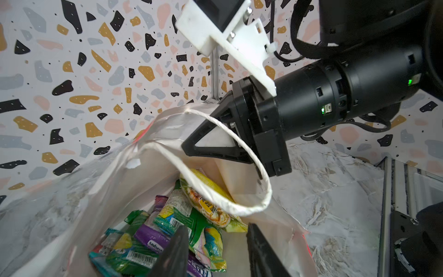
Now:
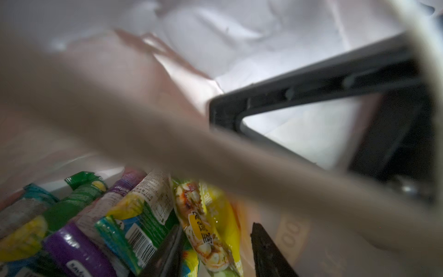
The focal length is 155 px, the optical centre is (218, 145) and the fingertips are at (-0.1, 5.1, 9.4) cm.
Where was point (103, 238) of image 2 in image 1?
[159, 227]
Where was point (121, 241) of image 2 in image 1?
[168, 225]
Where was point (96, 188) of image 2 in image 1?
[144, 215]
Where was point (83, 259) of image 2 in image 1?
[154, 239]
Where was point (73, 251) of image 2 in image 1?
[149, 236]
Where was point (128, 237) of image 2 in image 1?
[171, 223]
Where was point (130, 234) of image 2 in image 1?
[172, 222]
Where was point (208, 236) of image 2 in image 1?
[214, 208]
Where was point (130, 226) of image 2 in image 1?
[170, 219]
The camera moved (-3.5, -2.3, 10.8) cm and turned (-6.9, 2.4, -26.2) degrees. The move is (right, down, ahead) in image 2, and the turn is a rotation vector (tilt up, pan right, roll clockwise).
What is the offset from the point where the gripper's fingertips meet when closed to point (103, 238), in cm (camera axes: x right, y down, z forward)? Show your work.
Same point in image 1: (159, 227)
Lens distortion: small
Corrected for the turn = (159, 227) rotated by (6.9, -2.4, 26.2) degrees = (129, 172)
Disparity in y = 172 - 238 = -66 px
Pixels from centre = 172 - 145 = 27 px
Depth = (focal length × move down - pixels from centre × move ahead) / disparity = (155 × (-2.3) - 27 × 10.8) / (-66) = (-356.5 - 291.6) / (-66) = -648.1 / (-66) = 9.8 cm
Right of the camera ≈ -7.3 cm
Down from the camera ≈ 5.5 cm
From the fingertips = (right, down, depth) - fingertips = (-7.3, 5.5, 9.8) - (-0.1, 5.1, 9.4) = (-7.2, 0.4, 0.4) cm
Between the fingers? no
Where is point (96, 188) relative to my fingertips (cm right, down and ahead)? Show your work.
Same point in image 1: (144, 215)
Lens distortion: small, but non-square pixels can throw off triangulation
Depth by eye ≈ 17.1 cm
Right of the camera ≈ -13.4 cm
Down from the camera ≈ 4.4 cm
From the fingertips = (right, down, depth) - fingertips = (-13.4, 4.4, 17.1) - (-0.1, 5.1, 9.4) = (-13.3, -0.7, 7.7) cm
Between the fingers? no
